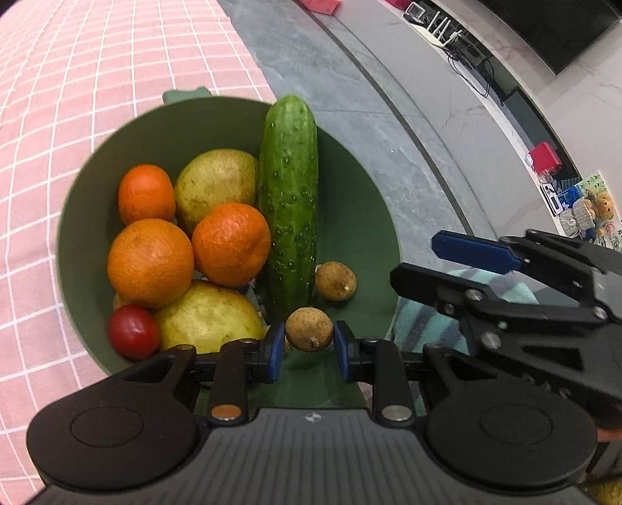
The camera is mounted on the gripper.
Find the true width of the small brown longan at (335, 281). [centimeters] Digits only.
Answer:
2.8
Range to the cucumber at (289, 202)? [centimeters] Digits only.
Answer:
16.6
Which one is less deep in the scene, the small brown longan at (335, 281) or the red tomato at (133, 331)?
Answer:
red tomato
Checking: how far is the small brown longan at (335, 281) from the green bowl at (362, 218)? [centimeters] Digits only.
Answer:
4.9
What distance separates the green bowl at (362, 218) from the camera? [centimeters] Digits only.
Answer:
19.9
